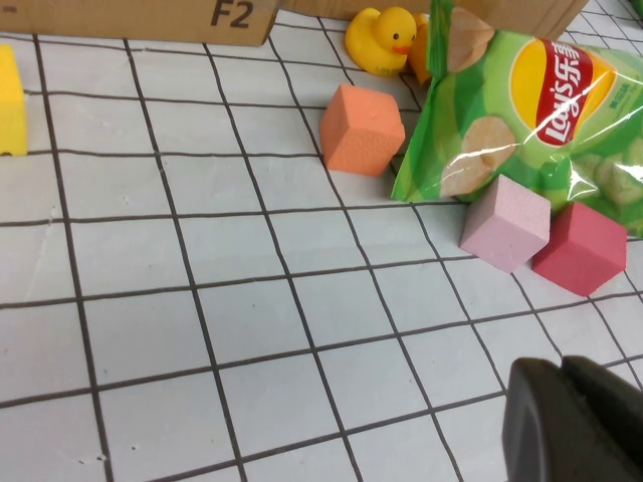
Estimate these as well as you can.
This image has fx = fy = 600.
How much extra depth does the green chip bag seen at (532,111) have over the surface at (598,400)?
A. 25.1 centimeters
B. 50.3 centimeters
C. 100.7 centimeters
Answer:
A.
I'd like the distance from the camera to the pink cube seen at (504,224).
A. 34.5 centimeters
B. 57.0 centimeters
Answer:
A.
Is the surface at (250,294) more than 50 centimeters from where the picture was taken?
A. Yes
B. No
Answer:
B.
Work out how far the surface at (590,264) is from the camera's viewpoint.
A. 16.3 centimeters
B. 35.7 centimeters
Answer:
B.
